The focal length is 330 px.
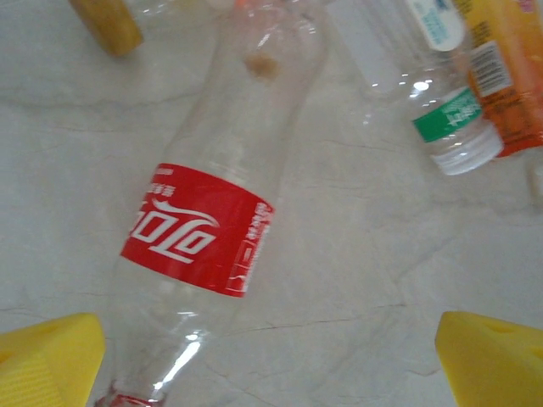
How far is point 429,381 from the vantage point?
0.23 m

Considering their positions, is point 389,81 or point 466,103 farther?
point 389,81

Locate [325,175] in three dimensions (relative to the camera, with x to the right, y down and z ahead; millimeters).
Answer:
(40, -19, 225)

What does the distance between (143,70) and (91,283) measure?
0.409 feet

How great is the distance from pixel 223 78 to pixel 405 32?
4.35 inches

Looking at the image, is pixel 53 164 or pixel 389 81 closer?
pixel 53 164

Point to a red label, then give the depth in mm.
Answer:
[204, 229], 137 mm

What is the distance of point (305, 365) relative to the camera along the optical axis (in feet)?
0.68

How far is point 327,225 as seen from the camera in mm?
222

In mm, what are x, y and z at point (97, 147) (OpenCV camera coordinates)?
(-94, -32, 184)

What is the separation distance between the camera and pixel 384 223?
0.773ft

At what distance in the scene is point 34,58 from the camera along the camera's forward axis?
0.18 m

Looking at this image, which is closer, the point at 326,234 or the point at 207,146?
the point at 207,146

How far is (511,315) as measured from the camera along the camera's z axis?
263 millimetres

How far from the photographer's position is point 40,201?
17.3cm

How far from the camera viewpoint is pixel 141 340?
0.14m

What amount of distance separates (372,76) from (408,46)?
5.2 cm

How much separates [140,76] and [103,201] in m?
0.08
